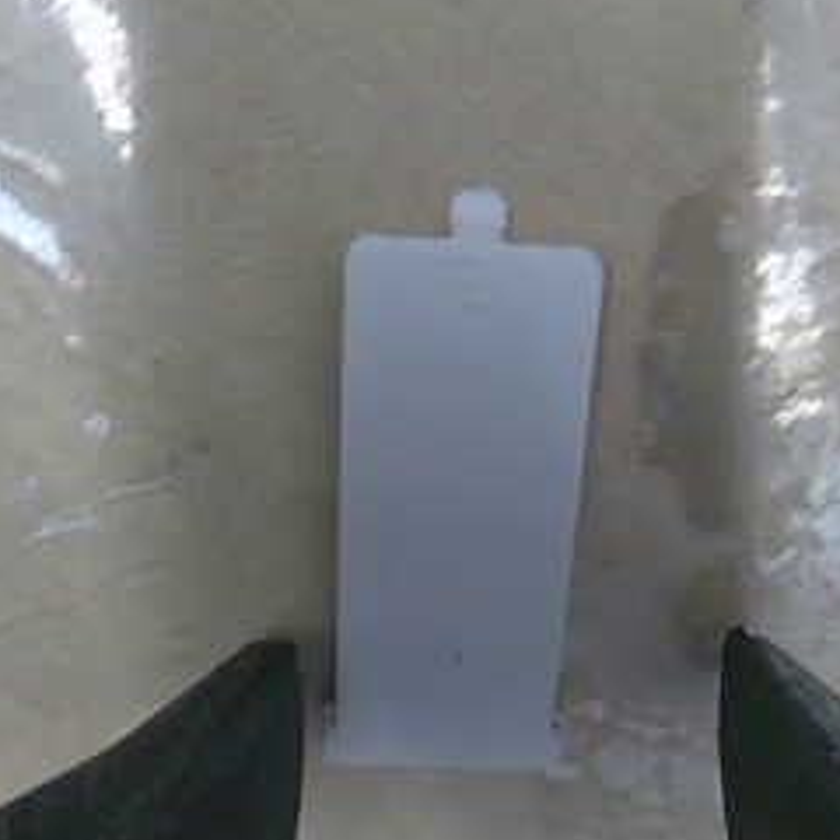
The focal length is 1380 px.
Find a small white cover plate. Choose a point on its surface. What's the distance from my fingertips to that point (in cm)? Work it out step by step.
Where the fingertips would meet: at (504, 663), depth ≈ 14.9 cm
Small white cover plate: at (470, 327), depth ≈ 13.2 cm
Forward = object depth - fingertip depth = 13.2 - 14.9 = -1.7 cm
Right of the fingertips ≈ -0.3 cm
Down from the fingertips ≈ -3.4 cm
Total distance = sqrt(forward^2 + right^2 + down^2) = sqrt((-1.7)^2 + (-0.3)^2 + (-3.4)^2) = 3.8 cm
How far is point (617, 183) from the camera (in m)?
0.13
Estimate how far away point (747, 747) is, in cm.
12.7
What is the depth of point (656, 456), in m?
0.14
